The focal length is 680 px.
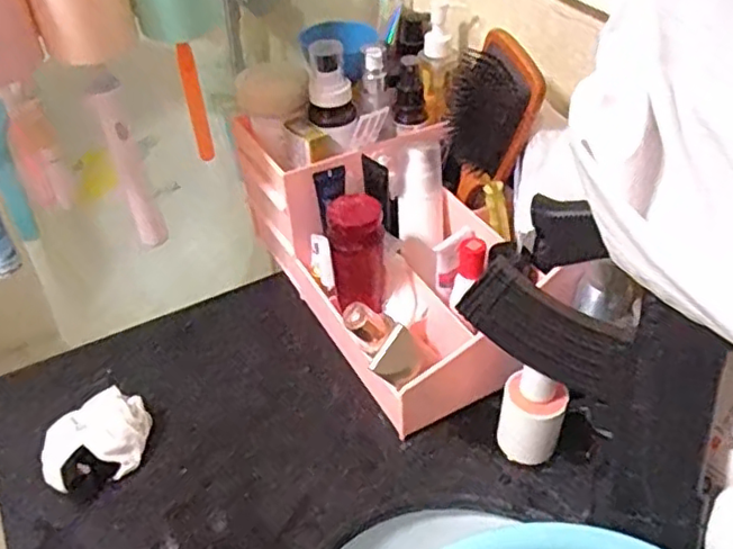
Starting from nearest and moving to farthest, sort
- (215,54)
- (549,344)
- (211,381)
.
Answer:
1. (549,344)
2. (211,381)
3. (215,54)

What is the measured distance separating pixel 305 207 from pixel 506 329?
255 millimetres

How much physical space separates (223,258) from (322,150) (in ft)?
4.008

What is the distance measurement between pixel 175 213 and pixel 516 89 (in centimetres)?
135.0

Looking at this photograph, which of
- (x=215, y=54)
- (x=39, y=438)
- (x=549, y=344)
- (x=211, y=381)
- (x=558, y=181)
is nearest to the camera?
(x=549, y=344)

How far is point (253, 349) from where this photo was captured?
0.701m

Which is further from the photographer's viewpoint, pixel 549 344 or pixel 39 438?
pixel 39 438

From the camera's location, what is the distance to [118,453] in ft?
1.913

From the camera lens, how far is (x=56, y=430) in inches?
23.63

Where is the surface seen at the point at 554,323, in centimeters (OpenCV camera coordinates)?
(13.3, 3.5, 48.5)

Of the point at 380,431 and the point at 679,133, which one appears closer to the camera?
the point at 679,133

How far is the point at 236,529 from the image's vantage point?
1.813 feet

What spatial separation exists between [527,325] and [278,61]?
34.97 inches

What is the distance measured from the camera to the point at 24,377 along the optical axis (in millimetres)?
687

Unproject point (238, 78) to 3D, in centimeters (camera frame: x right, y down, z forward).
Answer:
(-22.8, -35.0, 122.1)

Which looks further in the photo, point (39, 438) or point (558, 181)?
point (39, 438)

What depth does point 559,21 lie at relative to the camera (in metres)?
0.605

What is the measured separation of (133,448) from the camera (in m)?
0.592

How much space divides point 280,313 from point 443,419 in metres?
0.217

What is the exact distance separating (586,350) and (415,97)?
0.324 metres

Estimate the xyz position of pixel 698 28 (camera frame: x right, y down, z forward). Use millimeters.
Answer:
(181, -134, 373)

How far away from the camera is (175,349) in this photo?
2.300 ft

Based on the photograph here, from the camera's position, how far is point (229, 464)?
0.599 m
